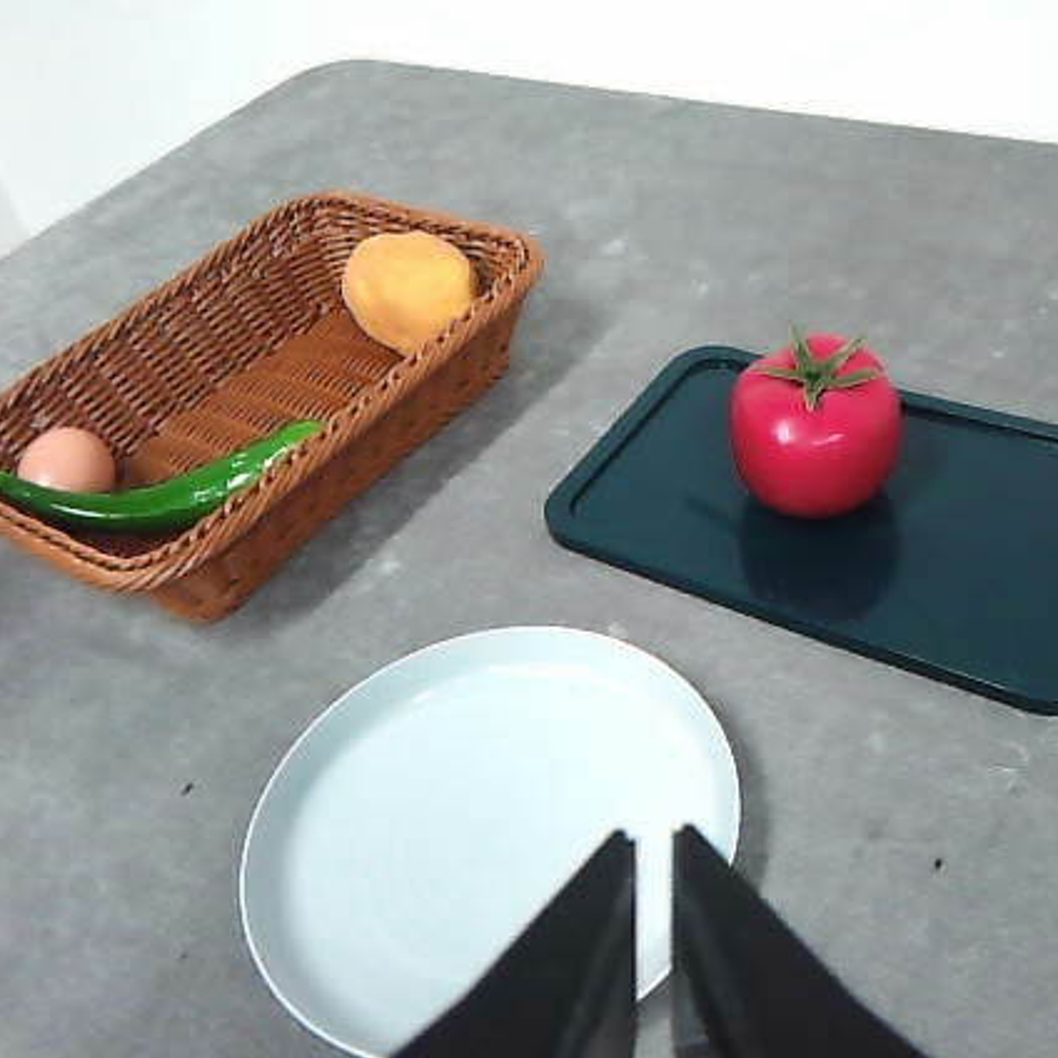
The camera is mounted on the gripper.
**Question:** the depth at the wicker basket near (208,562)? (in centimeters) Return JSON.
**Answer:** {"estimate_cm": 48.6}

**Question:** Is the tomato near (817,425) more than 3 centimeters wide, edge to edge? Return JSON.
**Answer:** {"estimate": true}

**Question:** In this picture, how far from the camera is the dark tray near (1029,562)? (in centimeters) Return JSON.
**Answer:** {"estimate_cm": 48.2}

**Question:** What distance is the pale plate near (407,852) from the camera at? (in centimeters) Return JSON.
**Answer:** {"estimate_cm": 42.3}

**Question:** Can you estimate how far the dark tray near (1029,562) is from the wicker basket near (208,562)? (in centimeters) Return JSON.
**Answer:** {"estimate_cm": 35.2}

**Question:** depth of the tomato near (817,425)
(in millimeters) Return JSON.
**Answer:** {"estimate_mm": 466}

